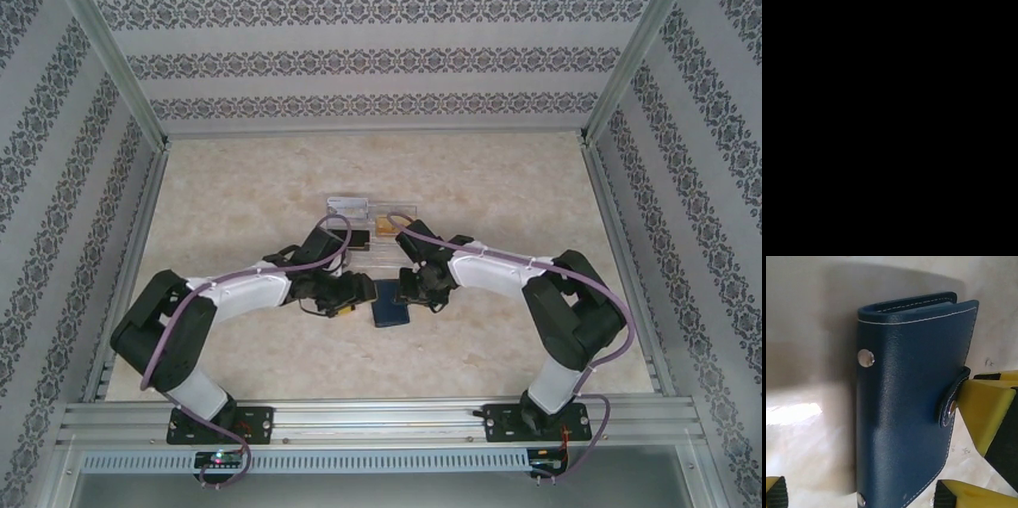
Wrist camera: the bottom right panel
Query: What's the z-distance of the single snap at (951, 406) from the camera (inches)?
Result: 6 inches.
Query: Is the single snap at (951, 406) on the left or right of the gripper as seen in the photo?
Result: Right.
